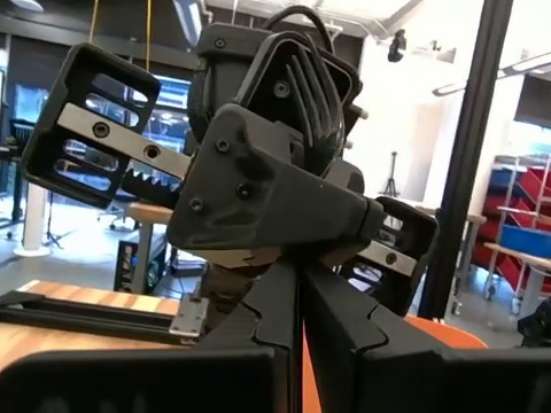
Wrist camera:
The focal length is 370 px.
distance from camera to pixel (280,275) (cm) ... 9
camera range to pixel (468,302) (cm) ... 384
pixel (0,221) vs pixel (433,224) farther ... pixel (0,221)
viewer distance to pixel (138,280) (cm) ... 196
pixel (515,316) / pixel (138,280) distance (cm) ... 356
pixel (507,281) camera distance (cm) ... 380
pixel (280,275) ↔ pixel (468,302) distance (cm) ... 435
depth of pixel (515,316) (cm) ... 364
